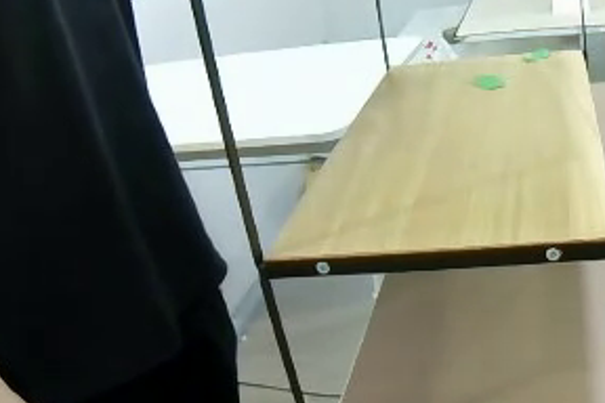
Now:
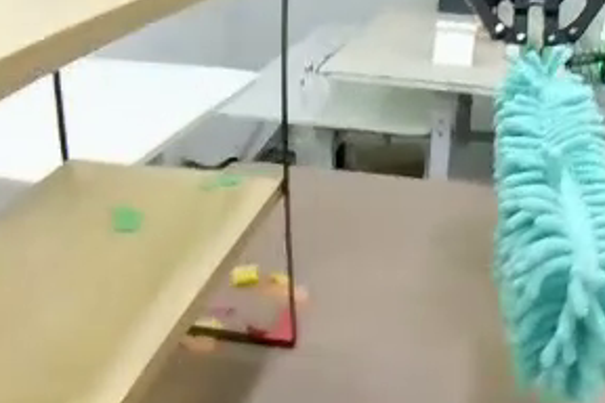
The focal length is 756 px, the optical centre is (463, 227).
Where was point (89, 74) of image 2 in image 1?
[260, 62]
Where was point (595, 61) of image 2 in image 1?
out of view
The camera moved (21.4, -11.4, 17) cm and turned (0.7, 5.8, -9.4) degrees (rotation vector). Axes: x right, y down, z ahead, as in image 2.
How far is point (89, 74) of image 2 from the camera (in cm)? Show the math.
In image 1: (260, 62)
Lens distortion: too large to triangulate
Depth by eye ~ 138.3 cm
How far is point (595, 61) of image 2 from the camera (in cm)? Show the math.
In image 1: out of view, so can't triangulate
Depth by eye ~ 220.3 cm
